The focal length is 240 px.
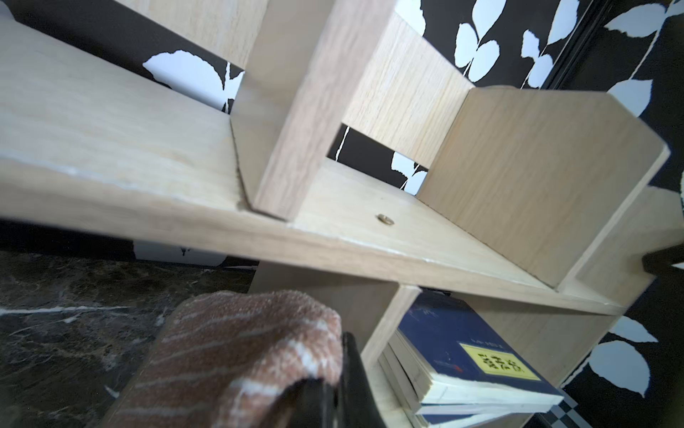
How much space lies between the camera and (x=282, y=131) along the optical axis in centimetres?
6.1

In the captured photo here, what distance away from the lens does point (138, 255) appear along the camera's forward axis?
38.0 cm

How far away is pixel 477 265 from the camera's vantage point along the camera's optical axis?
0.132 meters

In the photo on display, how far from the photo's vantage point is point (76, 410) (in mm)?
201

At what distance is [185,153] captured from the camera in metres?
0.081

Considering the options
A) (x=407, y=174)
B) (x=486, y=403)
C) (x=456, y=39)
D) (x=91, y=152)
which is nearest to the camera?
(x=91, y=152)

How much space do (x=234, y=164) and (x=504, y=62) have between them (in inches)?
23.02

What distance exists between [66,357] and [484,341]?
16.72 inches

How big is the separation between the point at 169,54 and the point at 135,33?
33 mm

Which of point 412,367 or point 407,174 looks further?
point 407,174

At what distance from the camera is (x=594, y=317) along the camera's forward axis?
25.5 centimetres

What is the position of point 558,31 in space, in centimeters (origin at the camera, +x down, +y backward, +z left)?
(-34.2, -49.4, -46.1)

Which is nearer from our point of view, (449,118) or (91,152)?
(91,152)

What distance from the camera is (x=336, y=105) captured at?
0.062 m

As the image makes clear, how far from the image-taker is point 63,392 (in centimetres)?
20.7

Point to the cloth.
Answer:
[241, 344]

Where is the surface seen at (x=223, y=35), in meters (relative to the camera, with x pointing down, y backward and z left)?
(-0.113, -0.167, 0.079)
